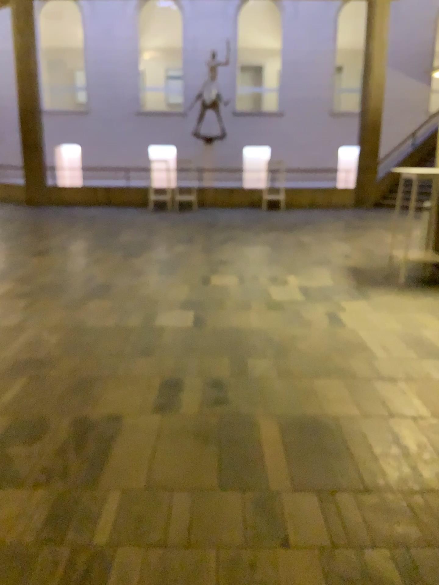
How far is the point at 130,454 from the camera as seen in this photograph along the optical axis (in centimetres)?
229

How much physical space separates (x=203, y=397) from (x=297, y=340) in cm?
112

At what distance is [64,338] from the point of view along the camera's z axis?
3.70m

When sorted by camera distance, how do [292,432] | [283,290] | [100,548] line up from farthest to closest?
[283,290] > [292,432] > [100,548]

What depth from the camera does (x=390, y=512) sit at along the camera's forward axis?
1.94m

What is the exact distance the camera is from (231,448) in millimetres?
2354

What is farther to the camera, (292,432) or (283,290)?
(283,290)

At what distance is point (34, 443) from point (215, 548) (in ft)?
3.55

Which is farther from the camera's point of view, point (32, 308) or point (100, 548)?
point (32, 308)

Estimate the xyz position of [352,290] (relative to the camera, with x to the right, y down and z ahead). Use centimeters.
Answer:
(134, 4, 499)

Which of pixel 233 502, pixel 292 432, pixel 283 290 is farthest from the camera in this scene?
pixel 283 290

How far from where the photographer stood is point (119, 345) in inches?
141

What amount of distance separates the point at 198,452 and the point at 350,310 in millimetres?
2476

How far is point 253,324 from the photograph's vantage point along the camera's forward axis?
159 inches

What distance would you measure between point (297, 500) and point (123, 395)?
48.6 inches

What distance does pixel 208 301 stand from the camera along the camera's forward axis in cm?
461

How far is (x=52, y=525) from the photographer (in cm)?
185

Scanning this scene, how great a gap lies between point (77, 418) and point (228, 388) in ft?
2.86

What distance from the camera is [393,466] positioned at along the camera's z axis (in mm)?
2223

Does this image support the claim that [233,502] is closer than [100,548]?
No

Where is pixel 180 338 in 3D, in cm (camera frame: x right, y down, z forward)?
(-29, 39, 374)

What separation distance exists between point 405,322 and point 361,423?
177 centimetres

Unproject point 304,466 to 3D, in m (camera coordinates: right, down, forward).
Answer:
(0.38, 0.81, 2.22)
